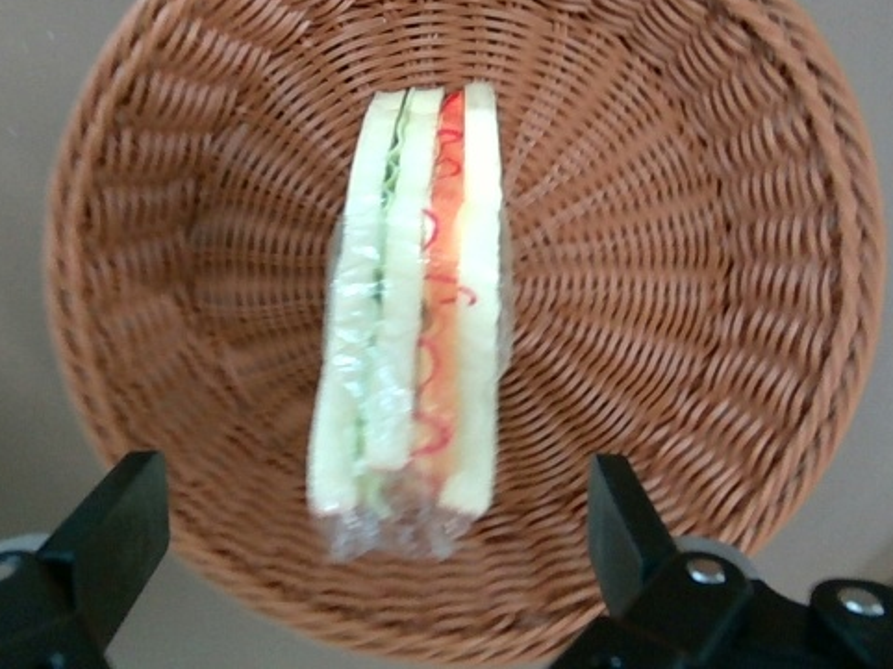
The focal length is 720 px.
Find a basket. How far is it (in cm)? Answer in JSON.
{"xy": [767, 151], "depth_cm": 25.8}
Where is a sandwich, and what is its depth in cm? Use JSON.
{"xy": [414, 315], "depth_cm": 20.8}
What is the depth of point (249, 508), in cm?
28.4
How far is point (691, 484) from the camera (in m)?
0.278
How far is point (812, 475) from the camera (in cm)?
25.5
